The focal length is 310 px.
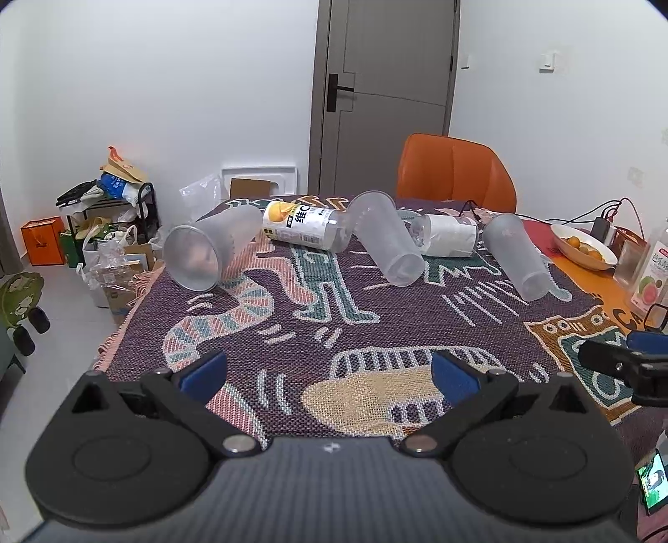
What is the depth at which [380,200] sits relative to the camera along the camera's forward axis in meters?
0.464

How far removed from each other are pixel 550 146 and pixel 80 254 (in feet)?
8.755

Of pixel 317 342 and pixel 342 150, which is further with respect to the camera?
pixel 342 150

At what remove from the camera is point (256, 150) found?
1.685 meters

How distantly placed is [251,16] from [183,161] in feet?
3.173

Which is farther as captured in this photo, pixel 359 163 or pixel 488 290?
pixel 359 163

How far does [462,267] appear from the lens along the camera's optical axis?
455 mm

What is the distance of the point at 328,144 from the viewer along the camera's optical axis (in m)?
1.716

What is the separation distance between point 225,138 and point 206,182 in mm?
290

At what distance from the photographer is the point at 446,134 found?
1750 millimetres

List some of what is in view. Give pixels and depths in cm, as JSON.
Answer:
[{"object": "orange chair", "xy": [455, 173], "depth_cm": 97.1}, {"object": "white-labelled bottle", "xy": [447, 235], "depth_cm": 45.2}, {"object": "yellow-labelled bottle", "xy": [305, 226], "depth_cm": 44.1}]

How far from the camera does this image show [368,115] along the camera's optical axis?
1.651 metres

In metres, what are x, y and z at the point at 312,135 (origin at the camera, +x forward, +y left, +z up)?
(1.676, 0.113, 0.838)

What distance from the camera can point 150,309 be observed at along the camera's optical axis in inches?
12.96

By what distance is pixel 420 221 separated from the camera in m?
0.475

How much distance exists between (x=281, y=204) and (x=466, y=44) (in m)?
1.790

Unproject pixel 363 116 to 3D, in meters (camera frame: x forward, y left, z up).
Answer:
(1.650, -0.182, 0.957)
